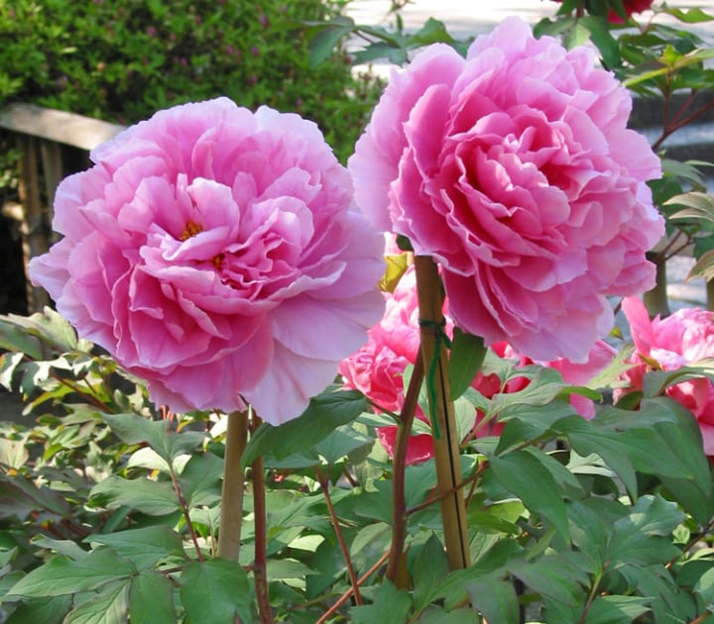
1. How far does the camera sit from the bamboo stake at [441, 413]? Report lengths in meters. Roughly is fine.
0.91 m.
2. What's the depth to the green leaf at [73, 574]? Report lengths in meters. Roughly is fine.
0.88 m.
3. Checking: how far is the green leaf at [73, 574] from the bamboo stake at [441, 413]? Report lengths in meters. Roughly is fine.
0.22 m.
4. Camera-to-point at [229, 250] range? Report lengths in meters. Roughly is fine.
0.81 m.
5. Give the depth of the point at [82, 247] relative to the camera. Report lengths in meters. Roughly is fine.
0.82 m.
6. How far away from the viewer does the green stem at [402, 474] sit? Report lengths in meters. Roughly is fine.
0.91 m.
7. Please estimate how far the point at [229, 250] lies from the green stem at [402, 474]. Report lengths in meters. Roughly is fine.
0.18 m.
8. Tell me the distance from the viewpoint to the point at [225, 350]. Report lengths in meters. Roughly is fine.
0.81 m.
